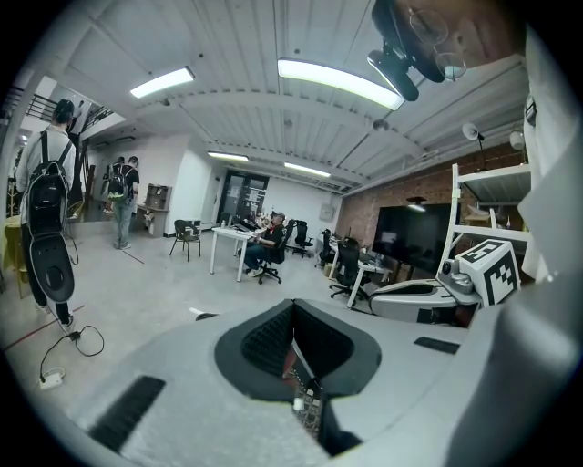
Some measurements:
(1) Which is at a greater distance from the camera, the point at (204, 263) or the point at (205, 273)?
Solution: the point at (204, 263)
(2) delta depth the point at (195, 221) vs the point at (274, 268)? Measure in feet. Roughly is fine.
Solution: 2ft
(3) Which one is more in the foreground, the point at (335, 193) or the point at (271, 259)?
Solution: the point at (271, 259)
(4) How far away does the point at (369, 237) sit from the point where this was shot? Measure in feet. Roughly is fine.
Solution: 10ft
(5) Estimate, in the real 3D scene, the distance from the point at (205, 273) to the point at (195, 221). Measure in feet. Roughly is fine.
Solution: 8ft
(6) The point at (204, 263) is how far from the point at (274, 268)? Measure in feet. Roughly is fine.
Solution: 5ft
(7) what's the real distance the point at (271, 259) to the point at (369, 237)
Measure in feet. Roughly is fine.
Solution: 7ft
